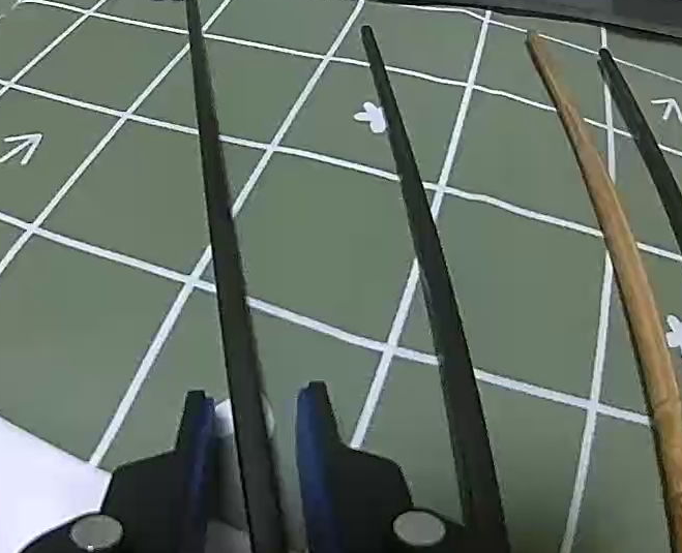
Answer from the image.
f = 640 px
the depth at the green checked mat seen at (64, 235)?

~15.2 centimeters

What's the distance from my viewpoint to the spot at pixel (276, 93)?

~19.1 centimeters

In three-dimensional space, how far apart are the spot at pixel (326, 165) and the green checked mat seen at (64, 235)?

~7.3 centimeters

The spot at pixel (285, 525) and the spot at pixel (326, 165): which of them is farther from the lens?

The spot at pixel (326, 165)

In the actual world, the spot at pixel (276, 93) is how far from the spot at pixel (374, 498)?

~13.9 centimeters

